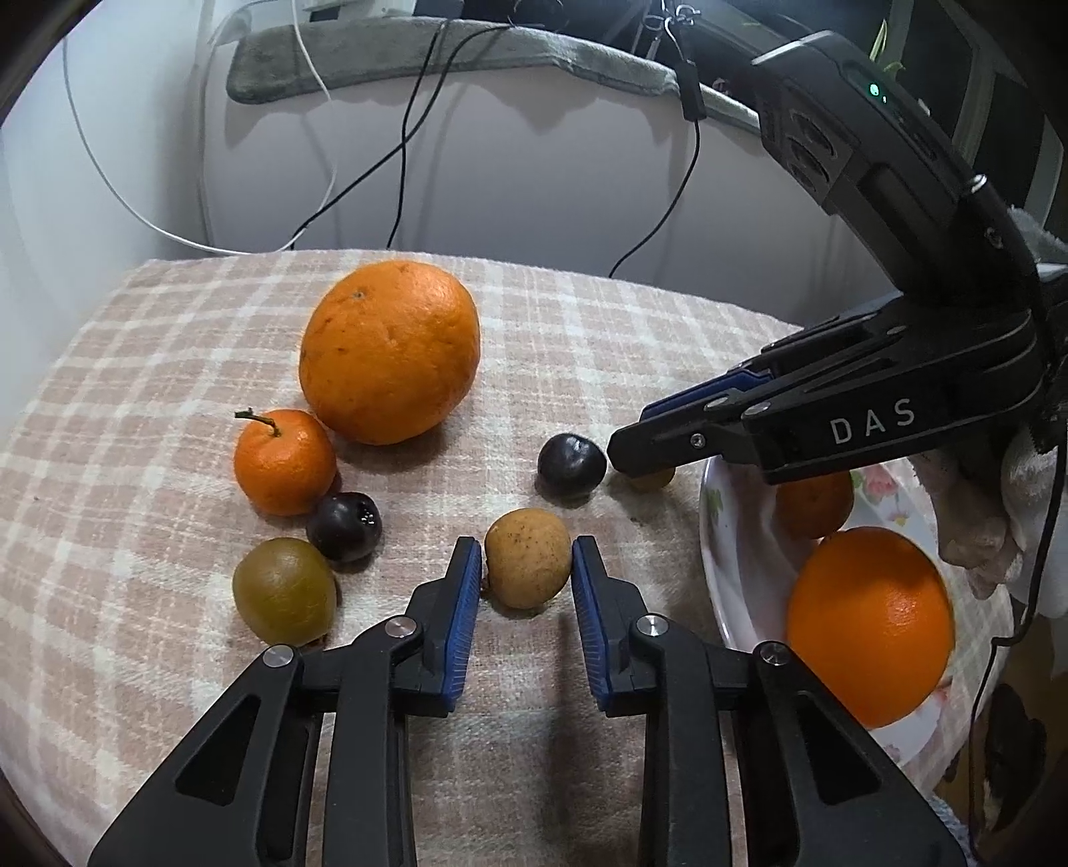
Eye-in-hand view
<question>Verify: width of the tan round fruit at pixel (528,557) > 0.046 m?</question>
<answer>no</answer>
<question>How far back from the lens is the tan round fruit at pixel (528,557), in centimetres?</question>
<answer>11.0</answer>
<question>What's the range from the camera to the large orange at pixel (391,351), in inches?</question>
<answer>4.8</answer>
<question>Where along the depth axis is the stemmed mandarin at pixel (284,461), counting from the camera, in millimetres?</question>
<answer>113</answer>
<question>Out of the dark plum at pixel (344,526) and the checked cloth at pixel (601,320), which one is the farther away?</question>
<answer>checked cloth</answer>
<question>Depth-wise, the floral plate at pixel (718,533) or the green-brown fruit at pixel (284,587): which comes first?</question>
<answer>green-brown fruit</answer>
